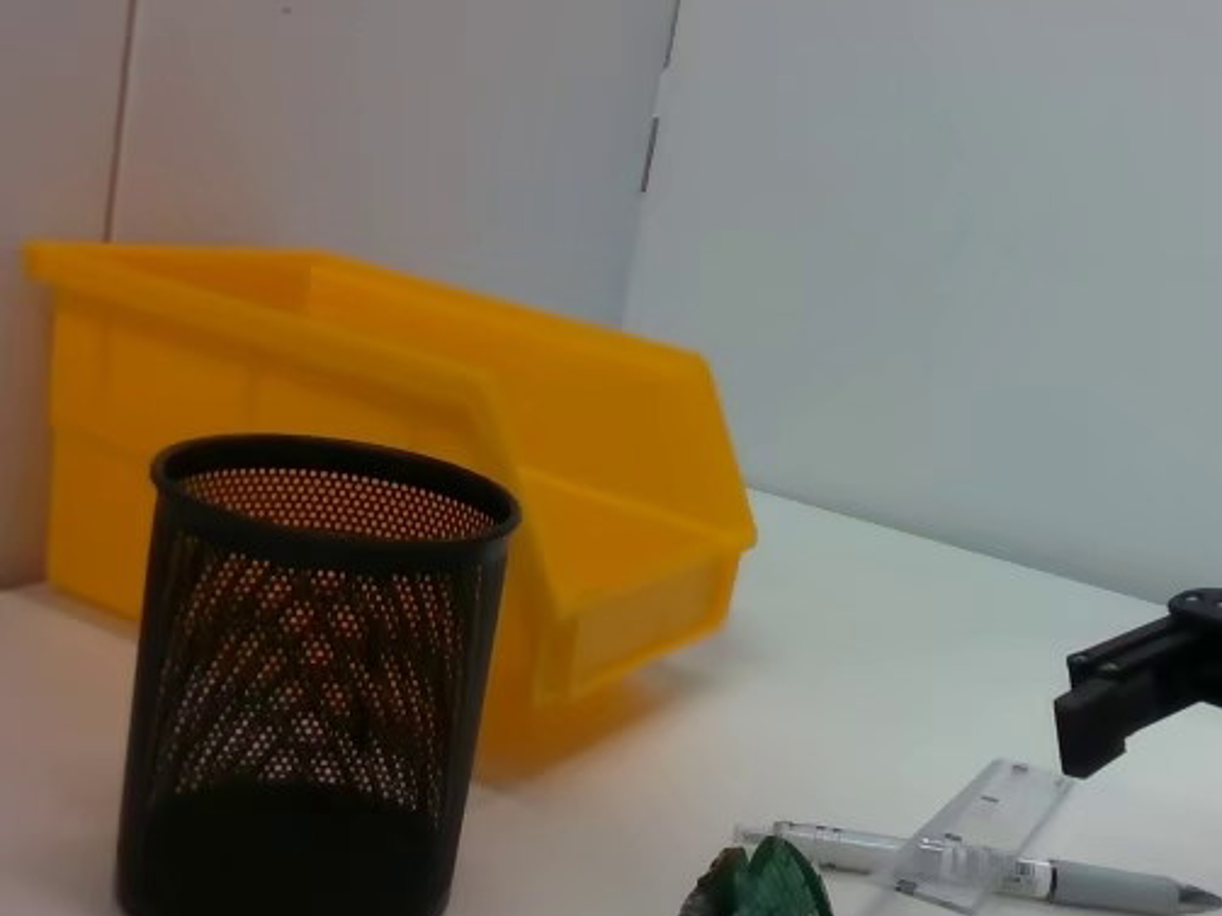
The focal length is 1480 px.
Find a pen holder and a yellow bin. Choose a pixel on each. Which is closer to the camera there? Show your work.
Pen holder: at (326, 574), depth ≈ 31.0 cm
Yellow bin: at (180, 343), depth ≈ 46.4 cm
Depths: 31.0 < 46.4
Closer to the camera: pen holder
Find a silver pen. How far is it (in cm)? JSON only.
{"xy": [1082, 885], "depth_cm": 43.8}
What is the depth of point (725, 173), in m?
0.869
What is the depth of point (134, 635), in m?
0.498
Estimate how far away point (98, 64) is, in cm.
49.5
